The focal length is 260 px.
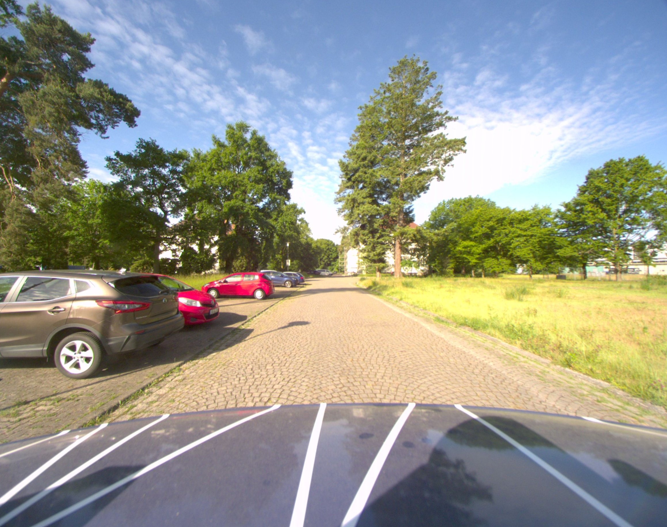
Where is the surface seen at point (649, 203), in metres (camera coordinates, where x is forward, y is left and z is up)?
(23.30, -26.53, 4.99)

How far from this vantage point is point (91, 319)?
3.57 metres

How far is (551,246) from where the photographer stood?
34.4m

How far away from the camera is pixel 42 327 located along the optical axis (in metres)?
3.45

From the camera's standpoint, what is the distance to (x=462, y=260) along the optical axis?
157ft

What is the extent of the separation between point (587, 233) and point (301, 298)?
94.7 ft

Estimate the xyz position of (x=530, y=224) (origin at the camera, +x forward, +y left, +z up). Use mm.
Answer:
(34577, -24980, 4850)

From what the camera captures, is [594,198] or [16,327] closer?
[16,327]

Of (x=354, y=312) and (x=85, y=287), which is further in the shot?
(x=354, y=312)

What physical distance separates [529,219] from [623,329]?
37.5m

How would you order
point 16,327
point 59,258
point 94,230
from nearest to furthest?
point 16,327 < point 59,258 < point 94,230

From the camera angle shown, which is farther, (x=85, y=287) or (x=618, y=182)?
(x=618, y=182)

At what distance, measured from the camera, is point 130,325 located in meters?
3.89

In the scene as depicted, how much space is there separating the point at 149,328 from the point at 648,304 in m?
17.9

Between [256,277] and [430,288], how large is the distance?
43.3ft

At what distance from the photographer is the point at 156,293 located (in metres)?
4.82

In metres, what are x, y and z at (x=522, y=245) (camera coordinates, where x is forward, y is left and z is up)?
(33.63, -23.48, 2.11)

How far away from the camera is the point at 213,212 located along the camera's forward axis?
43.5 m

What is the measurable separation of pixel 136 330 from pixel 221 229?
134 feet

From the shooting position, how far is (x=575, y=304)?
463 inches

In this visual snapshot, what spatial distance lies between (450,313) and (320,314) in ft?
14.9

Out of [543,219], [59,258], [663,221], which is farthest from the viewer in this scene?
[59,258]

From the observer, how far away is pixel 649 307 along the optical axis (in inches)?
425
